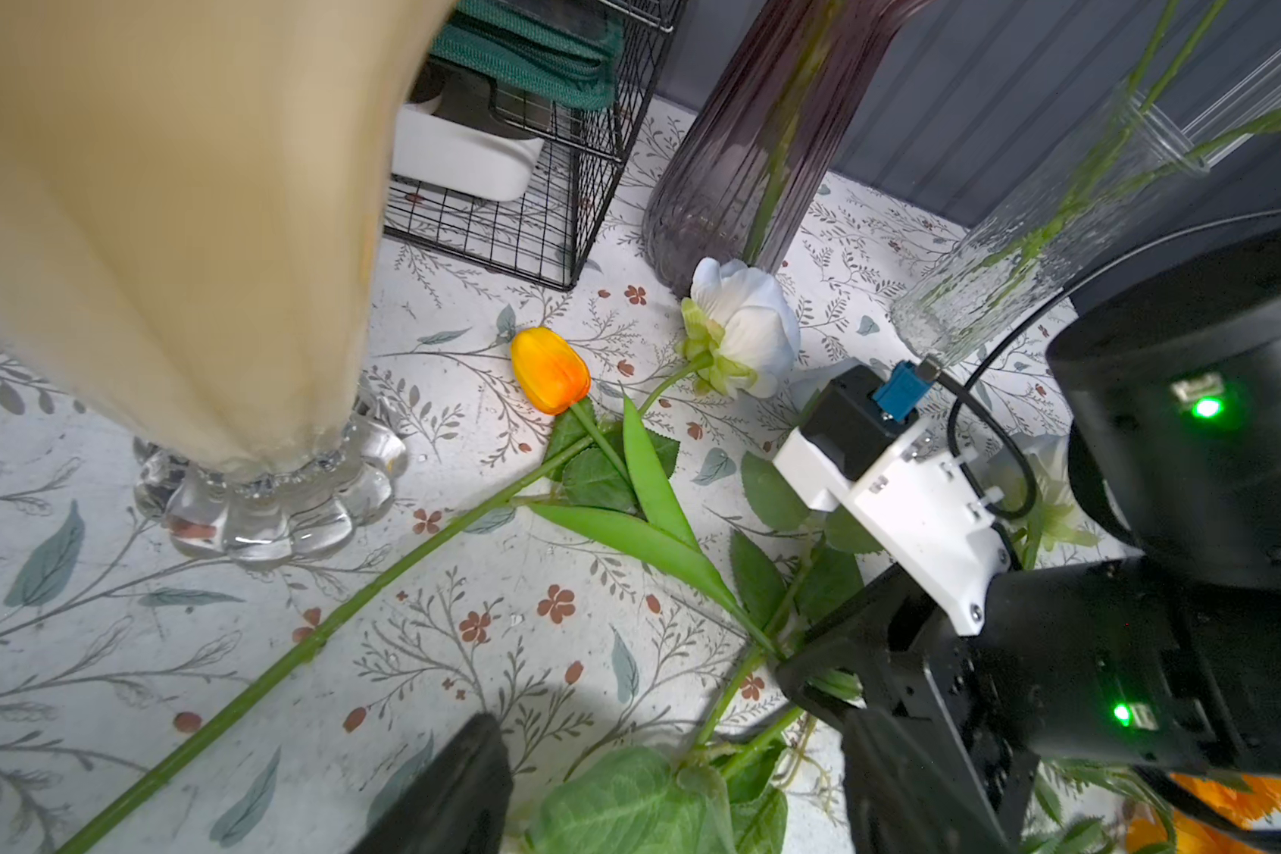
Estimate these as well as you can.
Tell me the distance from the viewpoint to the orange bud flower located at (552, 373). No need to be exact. Roughly 25 centimeters.
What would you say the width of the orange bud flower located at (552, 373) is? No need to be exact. Just about 3 centimeters.
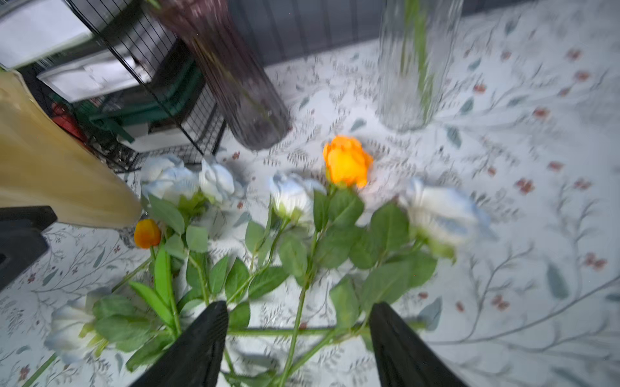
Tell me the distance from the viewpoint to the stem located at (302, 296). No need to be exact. Roughly 23 centimeters.
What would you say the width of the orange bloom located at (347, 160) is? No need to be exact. Just about 6 centimeters.
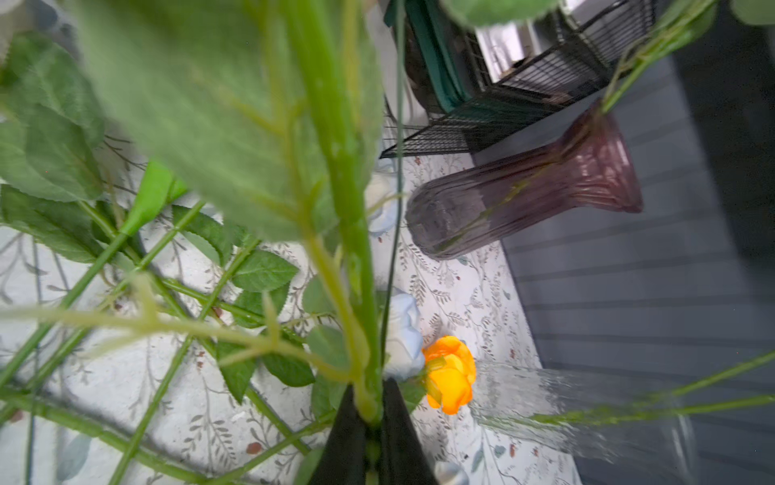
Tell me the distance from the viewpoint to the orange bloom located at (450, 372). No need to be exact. Roughly 27 centimeters.
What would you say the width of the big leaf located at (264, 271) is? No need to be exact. Just about 3 centimeters.
